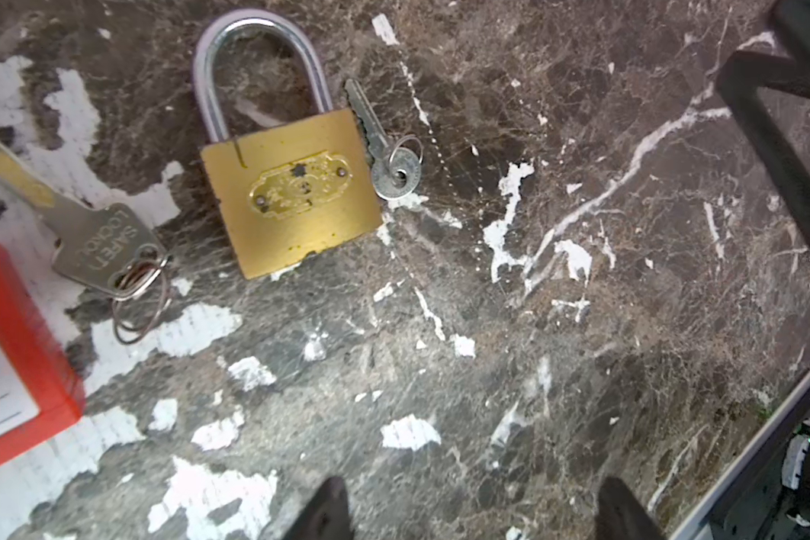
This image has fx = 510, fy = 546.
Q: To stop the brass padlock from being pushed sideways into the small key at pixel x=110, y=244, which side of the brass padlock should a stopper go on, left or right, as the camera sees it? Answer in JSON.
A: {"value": "left"}
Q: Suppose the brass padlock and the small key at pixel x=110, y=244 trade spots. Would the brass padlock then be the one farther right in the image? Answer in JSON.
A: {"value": "no"}
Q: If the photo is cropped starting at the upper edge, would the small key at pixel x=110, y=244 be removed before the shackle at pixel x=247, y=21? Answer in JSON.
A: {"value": "no"}
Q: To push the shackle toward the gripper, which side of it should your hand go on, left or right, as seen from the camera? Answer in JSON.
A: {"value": "left"}
